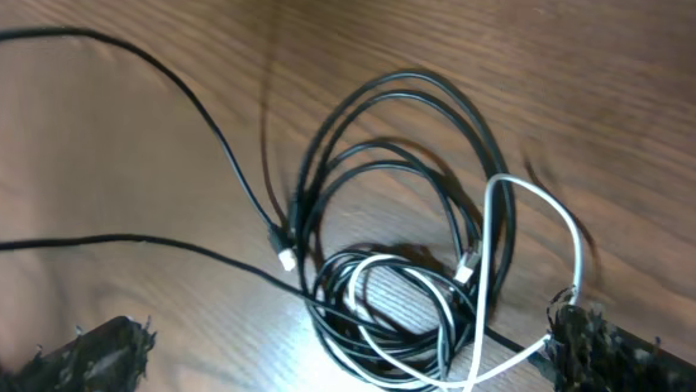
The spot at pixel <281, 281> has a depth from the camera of 31.0 cm.
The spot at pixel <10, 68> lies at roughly 46.1 cm from the camera.
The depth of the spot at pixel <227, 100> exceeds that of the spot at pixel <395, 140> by 5.6 cm.
